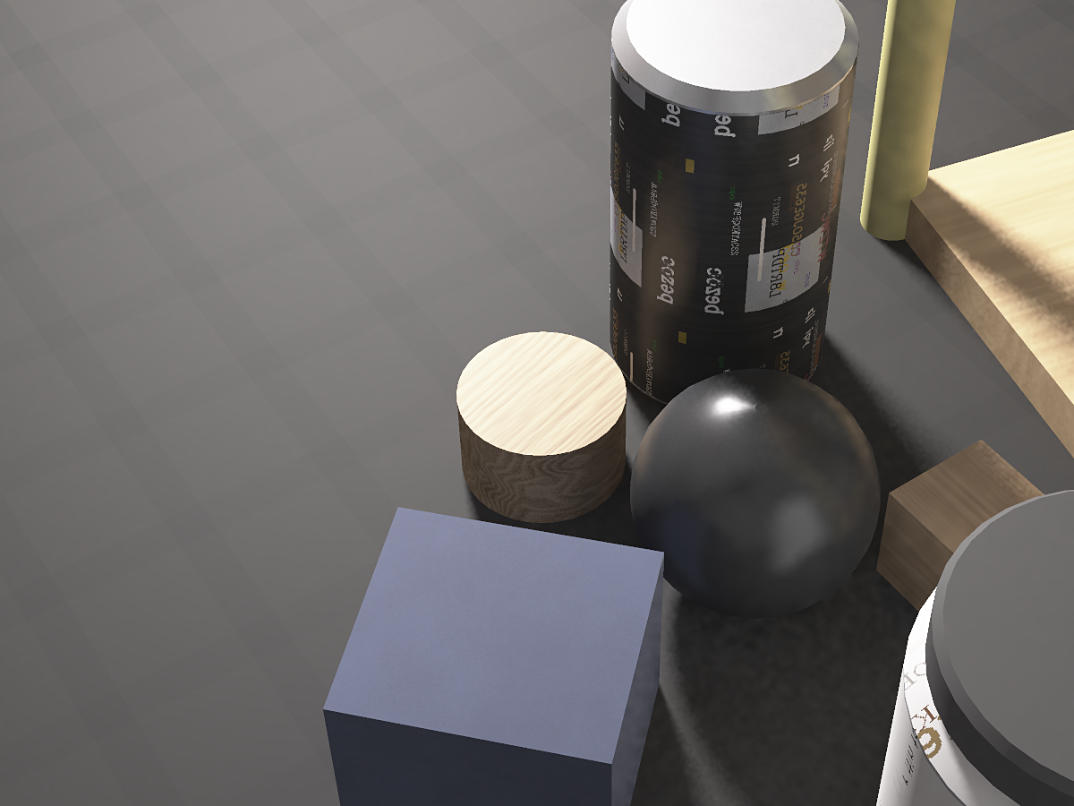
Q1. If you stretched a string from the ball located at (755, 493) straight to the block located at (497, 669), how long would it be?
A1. about 8.2cm

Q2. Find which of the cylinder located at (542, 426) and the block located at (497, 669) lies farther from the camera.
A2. the cylinder

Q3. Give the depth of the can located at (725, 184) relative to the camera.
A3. about 52.0cm

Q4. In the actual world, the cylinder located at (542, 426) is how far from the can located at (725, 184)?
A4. about 8.6cm

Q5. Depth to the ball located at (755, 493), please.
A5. about 49.3cm

